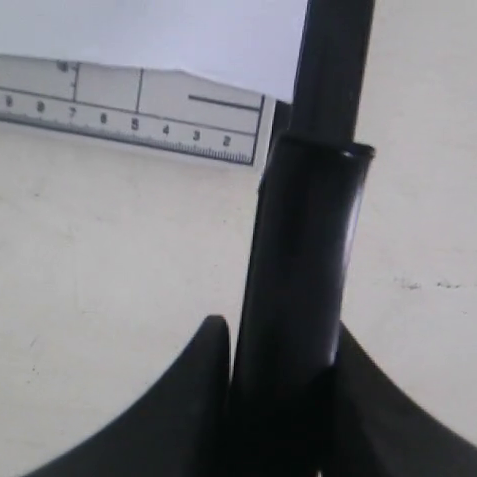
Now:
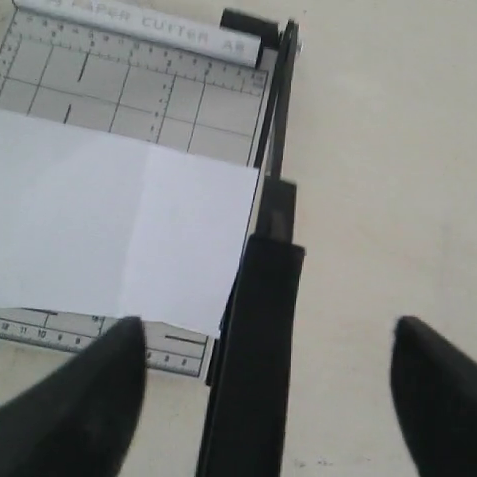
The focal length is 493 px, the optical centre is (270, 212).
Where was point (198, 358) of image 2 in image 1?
[250, 134]
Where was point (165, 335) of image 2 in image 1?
[189, 95]
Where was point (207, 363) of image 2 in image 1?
[266, 142]
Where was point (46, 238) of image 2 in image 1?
out of view
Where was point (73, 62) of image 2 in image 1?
out of view
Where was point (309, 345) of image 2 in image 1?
[431, 115]
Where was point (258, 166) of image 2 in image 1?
out of view
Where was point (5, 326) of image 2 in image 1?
out of view
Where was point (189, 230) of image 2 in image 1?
out of view
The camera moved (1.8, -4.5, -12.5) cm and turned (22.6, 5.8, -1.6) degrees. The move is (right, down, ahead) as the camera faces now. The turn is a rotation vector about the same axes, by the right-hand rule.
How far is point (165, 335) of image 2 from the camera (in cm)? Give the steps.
Match in image 1: (189, 95)
Lens distortion: small
Corrected for the turn = (189, 95) rotated by (-22.6, -5.8, 1.6) degrees = (138, 289)
Shift in y = 289 - 335 = -46 px
Pixels from centre = 289 - 212 = 77 px
Depth = (focal length × move down - pixels from centre × move ahead) / shift = (493 × (-4.5) - 77 × (-12.5)) / (-46) = (-2218.5 - (-962.5)) / (-46) = -1256 / (-46) = 27.3 cm
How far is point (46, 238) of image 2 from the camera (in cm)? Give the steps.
Match in image 1: out of view, so can't triangulate
Depth ≈ 28.9 cm
